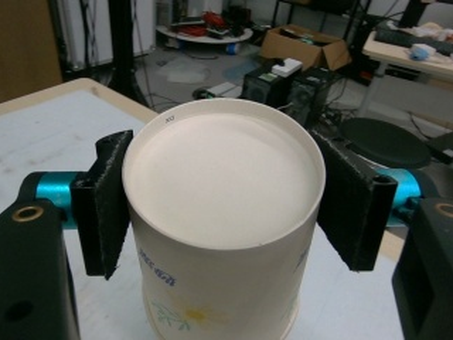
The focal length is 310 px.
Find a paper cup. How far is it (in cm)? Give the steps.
Position in the image: (217, 213)
Opposite edges: (132, 219), (316, 219)
Size in pixels = 316 - 132 = 184 px
Physical size ≈ 4.9 cm
Depth = focal length · physical size / size in pixels = 310 · 4.9 / 184 = 8.3 cm
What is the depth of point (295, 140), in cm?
9.6
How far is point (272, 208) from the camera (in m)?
0.081
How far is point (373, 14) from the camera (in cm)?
255.8
